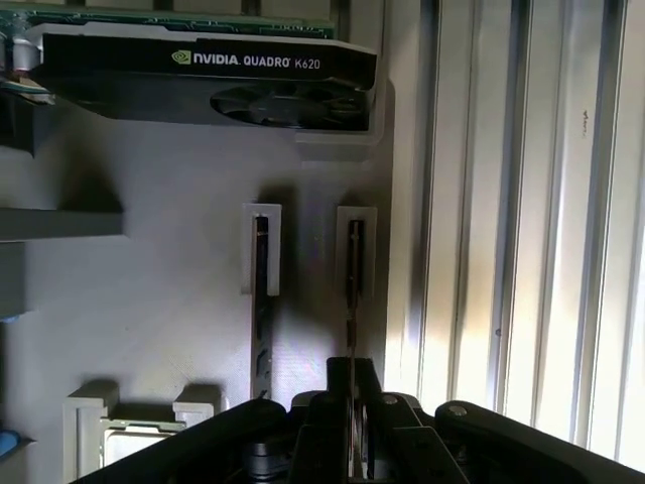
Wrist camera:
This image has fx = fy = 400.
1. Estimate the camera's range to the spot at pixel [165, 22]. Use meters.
The depth is 0.096 meters.
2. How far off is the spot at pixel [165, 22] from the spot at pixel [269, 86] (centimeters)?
About 2.8 centimeters, straight-line.
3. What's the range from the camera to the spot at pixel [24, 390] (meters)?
Close to 0.178 meters.
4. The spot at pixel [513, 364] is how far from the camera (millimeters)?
That's 182 millimeters.
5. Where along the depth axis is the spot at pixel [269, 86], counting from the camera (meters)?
0.104 meters or so.
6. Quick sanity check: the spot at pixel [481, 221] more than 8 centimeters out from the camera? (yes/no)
yes
